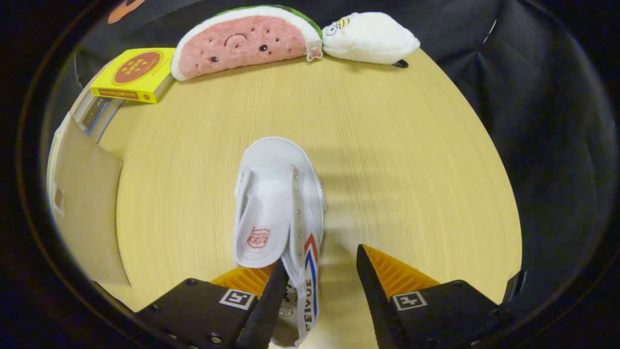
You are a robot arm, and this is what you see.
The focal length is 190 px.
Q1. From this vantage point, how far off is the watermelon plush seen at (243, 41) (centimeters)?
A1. Around 23.9 cm

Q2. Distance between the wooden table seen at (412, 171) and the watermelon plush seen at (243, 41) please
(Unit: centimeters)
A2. Around 35.3 cm

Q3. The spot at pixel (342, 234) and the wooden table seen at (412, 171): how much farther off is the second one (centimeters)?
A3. Around 3.1 cm

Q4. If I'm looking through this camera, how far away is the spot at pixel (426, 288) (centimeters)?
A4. Around 6.5 cm

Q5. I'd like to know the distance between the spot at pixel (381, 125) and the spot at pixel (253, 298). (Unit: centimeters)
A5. Around 26.3 cm

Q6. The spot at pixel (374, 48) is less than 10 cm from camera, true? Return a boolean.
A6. False

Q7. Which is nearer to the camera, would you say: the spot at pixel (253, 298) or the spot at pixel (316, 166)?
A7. The spot at pixel (253, 298)

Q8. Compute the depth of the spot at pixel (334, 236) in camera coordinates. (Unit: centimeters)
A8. Around 18.5 cm

